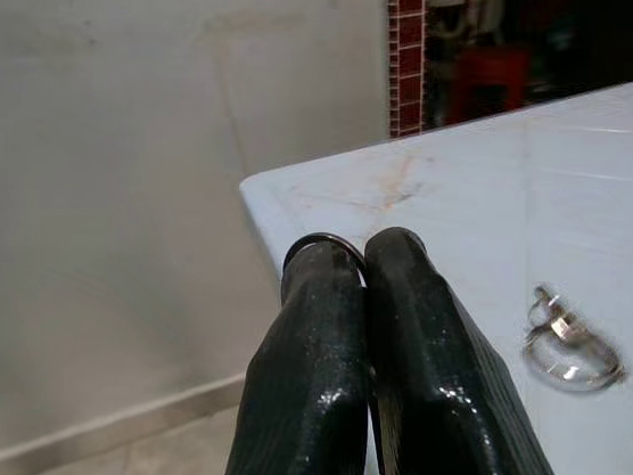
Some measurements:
For the point at (514, 406) versus the counter located at (606, 199), the deeper object is the counter located at (606, 199).
From the lens, the point at (600, 253) is about 0.275 m away.
When the point at (310, 223) and the point at (108, 447) are compared by distance to the camera, the closer is the point at (310, 223).
Along the camera's viewing axis, the point at (87, 327) is 0.856 m out.
The scene depth at the point at (27, 399) is 0.872 m.
Seen from the camera, the point at (550, 275) lies at a depth of 0.263 m.
In the real scene, the counter located at (606, 199) and the point at (87, 327) are separated by 0.857 m, point to point.
